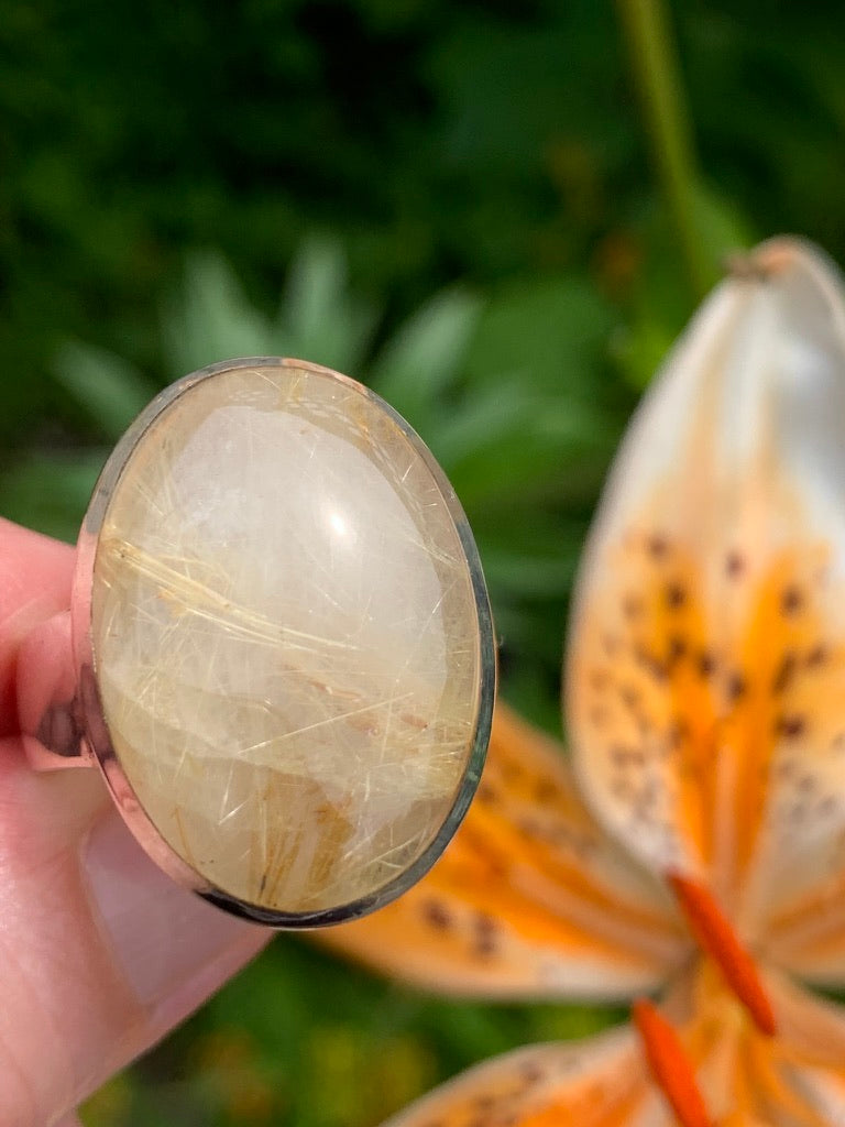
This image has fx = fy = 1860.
Operator: For my lab report, what is the width of the ring in mm?
Robot: 25
Operator: Teleop here, how wide is the silver bezel setting so I can set the jaws in mm?
Robot: 23
Operator: Find the distance between the silver bezel setting and the camera. Answer in mm.
Robot: 96
Operator: How far away does the ring sit from the point where this was shot in mm?
Robot: 97
